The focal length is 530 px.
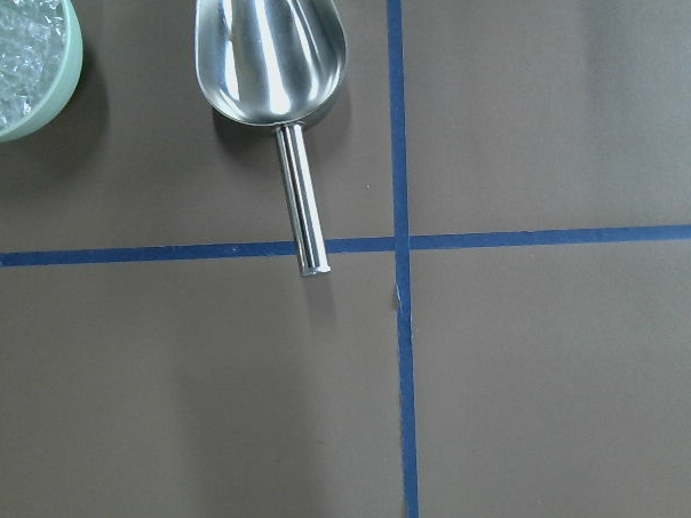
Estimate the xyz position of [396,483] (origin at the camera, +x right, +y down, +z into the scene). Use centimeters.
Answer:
(3.6, 15.9, 37.4)

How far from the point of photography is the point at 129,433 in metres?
0.377

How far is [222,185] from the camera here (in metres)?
0.374

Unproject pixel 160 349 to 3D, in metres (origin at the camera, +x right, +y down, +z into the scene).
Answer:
(-0.131, 0.064, 0.376)

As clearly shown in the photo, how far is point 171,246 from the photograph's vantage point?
1.231ft

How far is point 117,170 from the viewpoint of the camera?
0.375m

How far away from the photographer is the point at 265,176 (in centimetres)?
37.4

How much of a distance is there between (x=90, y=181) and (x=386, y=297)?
0.225m

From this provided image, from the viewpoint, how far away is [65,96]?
1.121 ft

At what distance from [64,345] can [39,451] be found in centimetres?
7.9

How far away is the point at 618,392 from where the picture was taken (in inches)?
14.57

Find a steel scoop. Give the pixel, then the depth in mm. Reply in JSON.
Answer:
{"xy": [273, 47], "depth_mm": 350}

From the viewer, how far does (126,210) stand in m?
0.376

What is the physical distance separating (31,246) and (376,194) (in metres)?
0.249

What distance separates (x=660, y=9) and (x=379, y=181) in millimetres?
229
